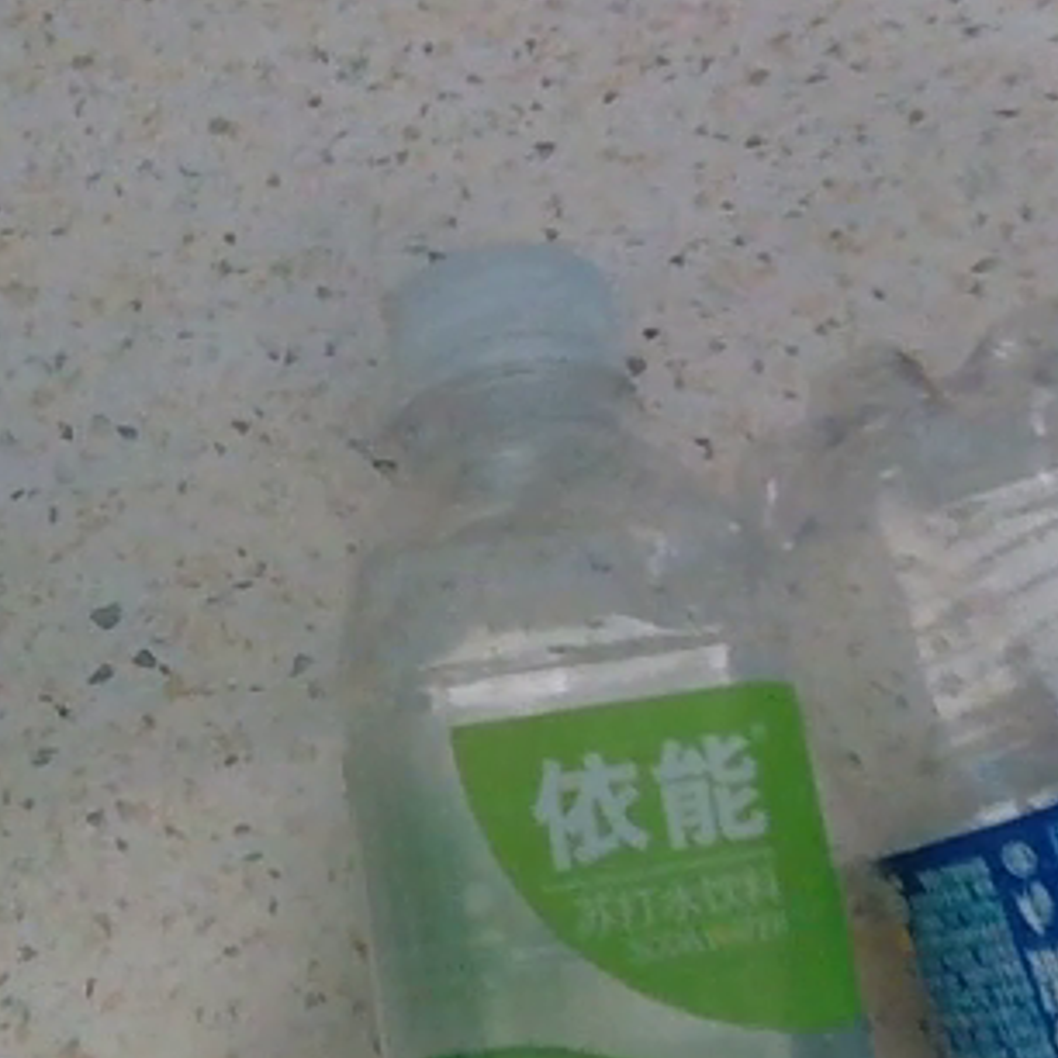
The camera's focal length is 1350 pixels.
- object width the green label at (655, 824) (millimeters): 37
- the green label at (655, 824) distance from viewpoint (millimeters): 152
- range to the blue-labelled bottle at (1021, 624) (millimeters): 161
